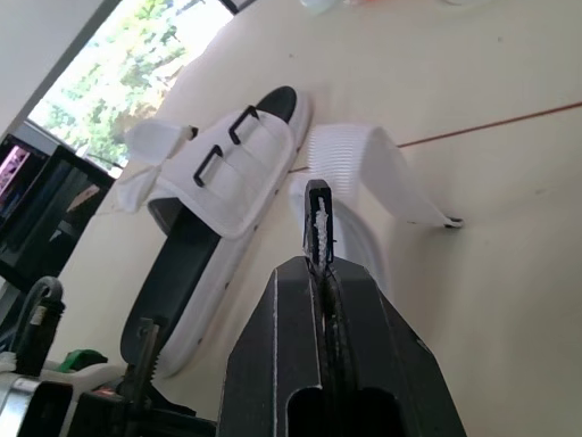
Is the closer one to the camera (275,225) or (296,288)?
(296,288)

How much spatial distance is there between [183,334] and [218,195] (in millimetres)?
100

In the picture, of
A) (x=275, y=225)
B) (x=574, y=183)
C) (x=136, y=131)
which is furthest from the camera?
(x=136, y=131)

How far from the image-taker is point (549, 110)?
197 millimetres

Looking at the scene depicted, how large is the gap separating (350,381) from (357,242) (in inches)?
3.22

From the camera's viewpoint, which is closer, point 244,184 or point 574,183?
point 574,183

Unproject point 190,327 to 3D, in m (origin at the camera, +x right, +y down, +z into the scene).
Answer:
(-0.069, 0.075, 0.302)

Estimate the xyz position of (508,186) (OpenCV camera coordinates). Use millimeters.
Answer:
(92, -14, 190)

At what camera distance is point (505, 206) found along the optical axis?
0.185 metres

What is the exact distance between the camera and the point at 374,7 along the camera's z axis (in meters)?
0.386

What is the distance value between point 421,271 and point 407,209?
30 mm

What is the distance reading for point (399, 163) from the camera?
0.167 meters

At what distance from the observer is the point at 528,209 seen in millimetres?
177

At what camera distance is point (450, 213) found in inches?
8.02

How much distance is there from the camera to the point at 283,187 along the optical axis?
338 millimetres

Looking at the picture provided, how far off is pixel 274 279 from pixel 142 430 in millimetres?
158

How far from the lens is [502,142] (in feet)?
0.673

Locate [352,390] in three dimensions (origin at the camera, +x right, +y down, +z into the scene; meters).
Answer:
(0.009, 0.024, 0.061)

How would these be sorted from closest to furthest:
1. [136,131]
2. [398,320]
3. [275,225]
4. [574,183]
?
[398,320]
[574,183]
[275,225]
[136,131]

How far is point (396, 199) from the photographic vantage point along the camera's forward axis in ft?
0.597

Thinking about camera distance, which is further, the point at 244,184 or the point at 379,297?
the point at 244,184

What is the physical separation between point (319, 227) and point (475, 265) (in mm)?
116

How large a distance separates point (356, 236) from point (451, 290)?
66mm
